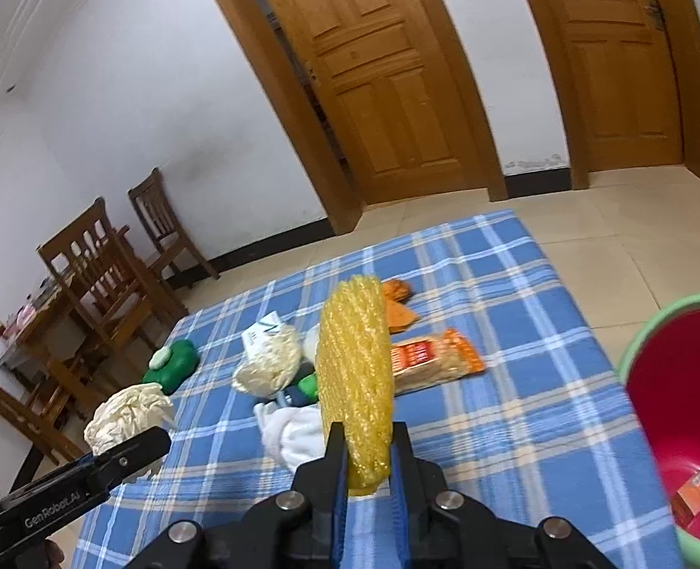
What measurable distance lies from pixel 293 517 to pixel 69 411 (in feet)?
9.55

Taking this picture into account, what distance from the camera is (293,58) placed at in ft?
5.98

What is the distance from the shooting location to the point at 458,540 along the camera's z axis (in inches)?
2.26

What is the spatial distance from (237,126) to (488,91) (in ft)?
4.27

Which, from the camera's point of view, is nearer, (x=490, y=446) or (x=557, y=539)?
(x=557, y=539)

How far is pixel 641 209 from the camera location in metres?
1.17

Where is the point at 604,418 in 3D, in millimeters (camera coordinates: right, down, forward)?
(158, 76, 166)

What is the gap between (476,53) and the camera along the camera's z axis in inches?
50.09

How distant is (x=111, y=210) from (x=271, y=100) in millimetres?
1653

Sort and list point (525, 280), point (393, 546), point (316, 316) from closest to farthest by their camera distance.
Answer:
point (393, 546) < point (525, 280) < point (316, 316)

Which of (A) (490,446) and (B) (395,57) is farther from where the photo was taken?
(B) (395,57)

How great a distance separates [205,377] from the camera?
0.40 m

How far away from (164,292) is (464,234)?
1713mm

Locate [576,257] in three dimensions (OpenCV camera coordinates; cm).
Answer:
(82.0, -12.9, 111.2)

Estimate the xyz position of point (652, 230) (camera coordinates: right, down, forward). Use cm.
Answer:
(121.1, -28.7, 104.6)

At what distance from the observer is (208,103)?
171.8 cm

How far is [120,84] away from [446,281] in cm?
246.3

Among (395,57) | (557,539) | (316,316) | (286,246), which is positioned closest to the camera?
(557,539)

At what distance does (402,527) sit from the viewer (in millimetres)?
67

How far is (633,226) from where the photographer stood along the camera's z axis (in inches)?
43.53

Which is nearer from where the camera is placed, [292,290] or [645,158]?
[292,290]

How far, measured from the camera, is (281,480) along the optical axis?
0.23 metres

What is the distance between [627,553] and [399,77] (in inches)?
79.22
